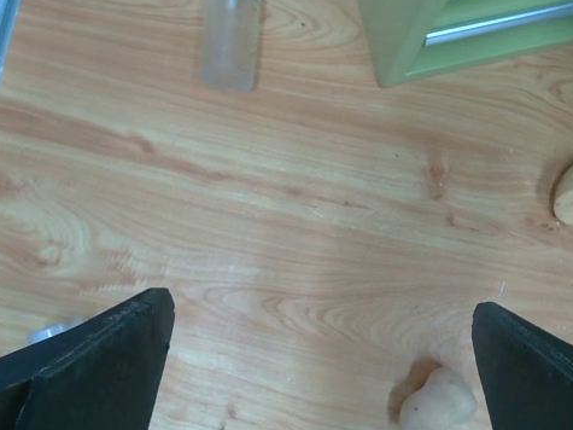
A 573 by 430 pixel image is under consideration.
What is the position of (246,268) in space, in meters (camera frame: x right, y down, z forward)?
(-0.028, 0.039, 0.372)

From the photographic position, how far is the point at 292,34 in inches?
15.27

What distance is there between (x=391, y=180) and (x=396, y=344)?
0.118 meters

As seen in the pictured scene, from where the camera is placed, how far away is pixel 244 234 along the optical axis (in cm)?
37.5

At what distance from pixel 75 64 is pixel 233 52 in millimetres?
120

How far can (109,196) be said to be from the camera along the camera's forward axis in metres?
0.379

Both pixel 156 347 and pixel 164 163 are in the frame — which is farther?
pixel 164 163

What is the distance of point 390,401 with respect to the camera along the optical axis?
0.360m

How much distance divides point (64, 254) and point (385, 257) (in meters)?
0.227

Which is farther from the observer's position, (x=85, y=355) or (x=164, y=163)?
(x=164, y=163)

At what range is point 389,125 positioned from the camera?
380 millimetres

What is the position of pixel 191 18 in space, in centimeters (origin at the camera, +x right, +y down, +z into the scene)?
(-6.8, -14.2, 39.0)

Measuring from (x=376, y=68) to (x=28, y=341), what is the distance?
0.311m

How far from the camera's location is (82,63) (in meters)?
0.389

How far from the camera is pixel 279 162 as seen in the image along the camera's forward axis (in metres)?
0.379

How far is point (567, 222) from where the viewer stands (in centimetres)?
35.8

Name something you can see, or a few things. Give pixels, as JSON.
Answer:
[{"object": "clear bottle", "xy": [233, 39]}]
